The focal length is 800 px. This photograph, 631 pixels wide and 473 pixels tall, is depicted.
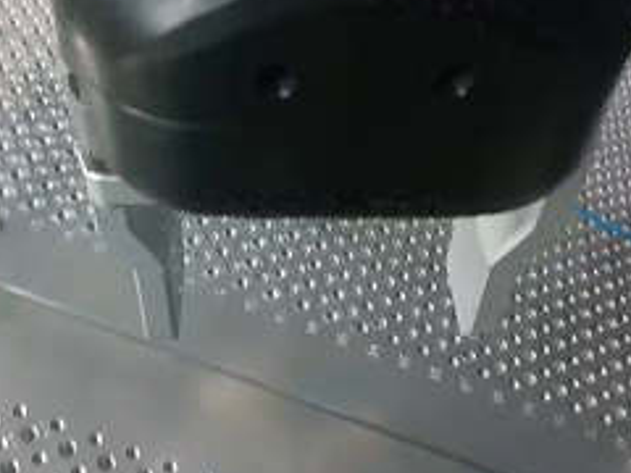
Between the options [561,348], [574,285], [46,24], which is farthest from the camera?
[46,24]

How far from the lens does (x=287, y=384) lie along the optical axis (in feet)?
1.469

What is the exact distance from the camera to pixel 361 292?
0.522 meters

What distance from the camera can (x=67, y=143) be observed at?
539mm

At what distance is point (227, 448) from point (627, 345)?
0.304m

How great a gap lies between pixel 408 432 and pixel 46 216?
25.3 centimetres

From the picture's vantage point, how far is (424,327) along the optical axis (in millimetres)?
518

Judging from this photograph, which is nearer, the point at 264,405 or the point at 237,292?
the point at 264,405

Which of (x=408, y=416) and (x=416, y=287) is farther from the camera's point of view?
(x=416, y=287)

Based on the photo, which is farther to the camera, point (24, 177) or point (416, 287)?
point (416, 287)

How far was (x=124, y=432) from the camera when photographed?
39.4 cm

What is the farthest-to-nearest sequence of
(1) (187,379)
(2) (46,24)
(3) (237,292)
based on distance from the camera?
(2) (46,24) > (3) (237,292) > (1) (187,379)

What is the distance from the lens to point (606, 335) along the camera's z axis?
564mm

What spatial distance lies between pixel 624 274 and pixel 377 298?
0.218 m

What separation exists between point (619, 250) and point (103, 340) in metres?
0.415

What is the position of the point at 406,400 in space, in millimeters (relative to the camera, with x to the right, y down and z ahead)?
(53, 96, 466)

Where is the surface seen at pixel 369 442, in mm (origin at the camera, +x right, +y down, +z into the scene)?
(30, 113, 436)

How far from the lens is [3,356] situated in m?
0.403

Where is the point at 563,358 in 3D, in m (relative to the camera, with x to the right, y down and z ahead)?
(0.162, 0.080, 0.533)

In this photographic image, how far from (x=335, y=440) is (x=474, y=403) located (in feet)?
0.324

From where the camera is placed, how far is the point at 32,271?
45.0 centimetres

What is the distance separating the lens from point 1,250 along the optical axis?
454 millimetres

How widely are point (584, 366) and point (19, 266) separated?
0.362m
